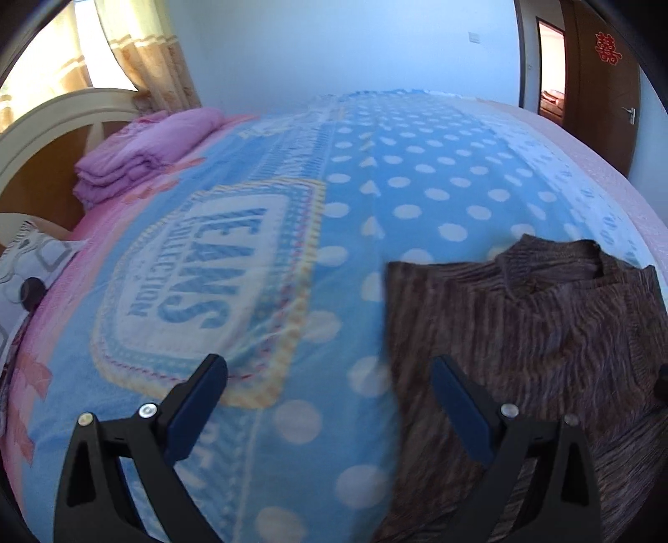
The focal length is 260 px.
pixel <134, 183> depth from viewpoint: 56.9 cm
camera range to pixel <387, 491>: 10.7 cm
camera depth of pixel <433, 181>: 30.2 cm
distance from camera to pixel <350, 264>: 22.5 cm
